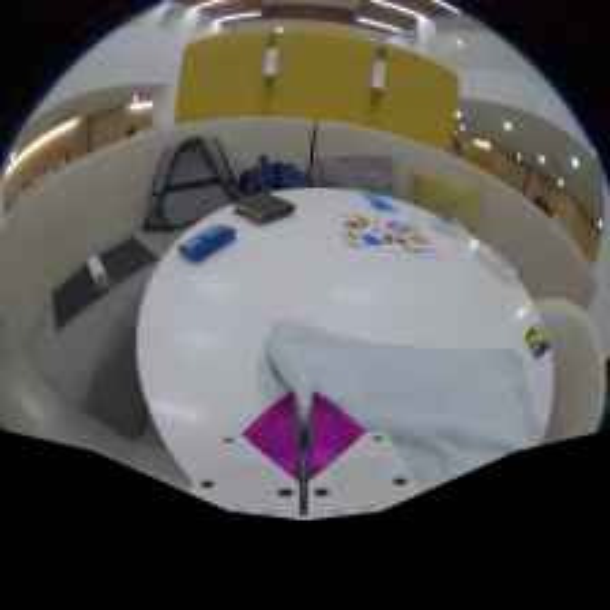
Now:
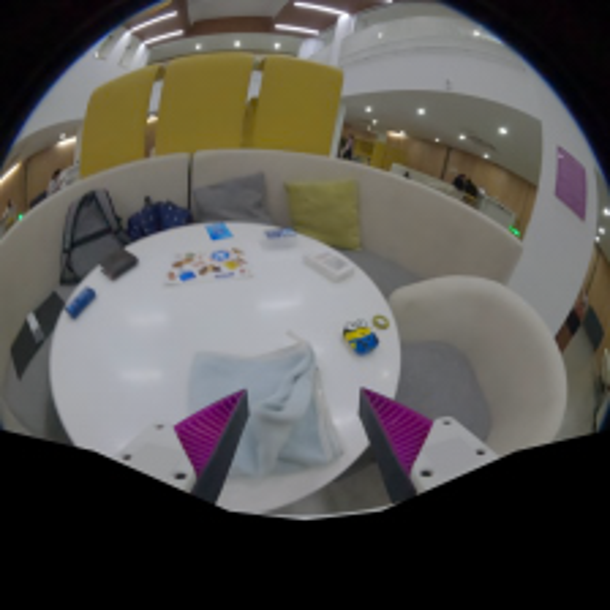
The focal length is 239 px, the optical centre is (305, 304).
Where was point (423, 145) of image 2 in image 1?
[506, 160]
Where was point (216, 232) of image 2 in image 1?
[377, 202]
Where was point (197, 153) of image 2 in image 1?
[321, 122]
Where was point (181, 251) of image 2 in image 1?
[346, 212]
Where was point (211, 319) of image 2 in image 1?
[425, 297]
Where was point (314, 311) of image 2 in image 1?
[503, 308]
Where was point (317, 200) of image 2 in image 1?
[445, 195]
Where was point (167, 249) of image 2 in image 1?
[327, 206]
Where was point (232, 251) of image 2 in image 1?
[408, 227]
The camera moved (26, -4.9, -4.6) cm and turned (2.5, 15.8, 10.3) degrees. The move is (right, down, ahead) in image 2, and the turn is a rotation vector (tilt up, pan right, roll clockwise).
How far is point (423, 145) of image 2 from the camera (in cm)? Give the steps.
Match in image 1: (506, 160)
Lens distortion: too large to triangulate
Depth by eye ≈ 654.7 cm
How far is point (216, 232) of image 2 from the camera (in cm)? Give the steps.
Match in image 1: (377, 202)
Lens distortion: too large to triangulate
Depth by eye ≈ 70.1 cm
